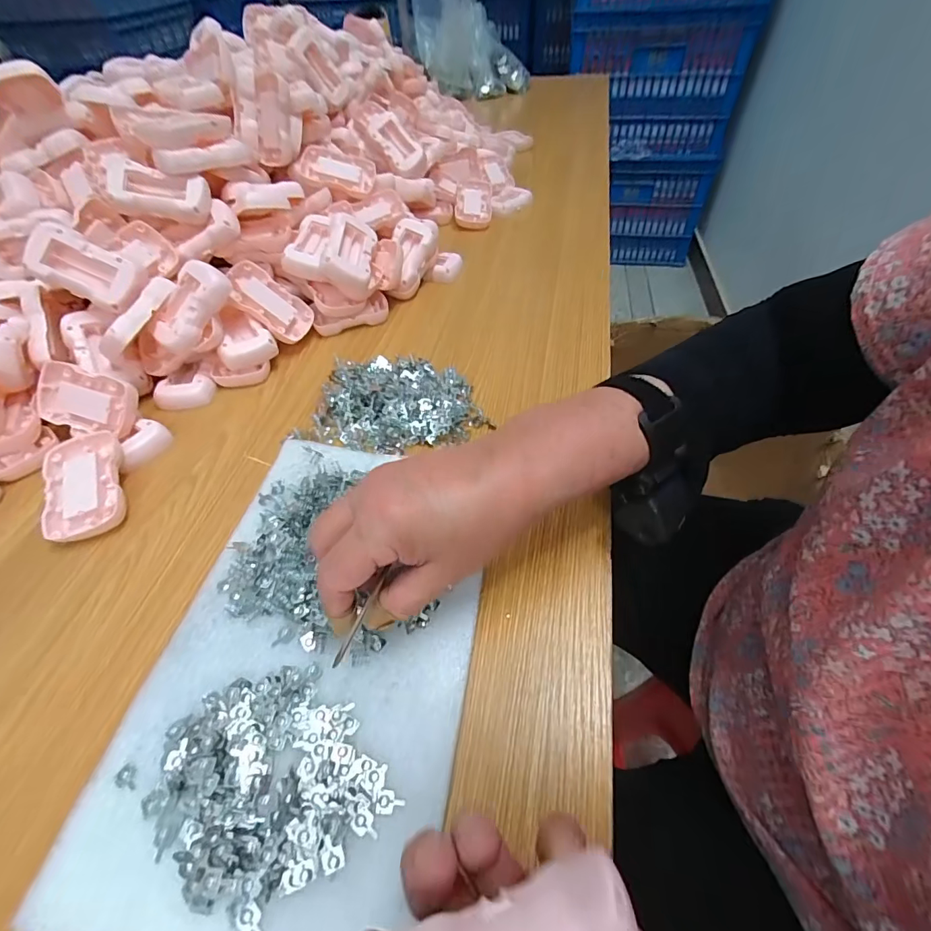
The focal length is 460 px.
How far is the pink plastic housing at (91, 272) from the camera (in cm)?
42.2
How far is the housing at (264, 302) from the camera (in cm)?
48.6
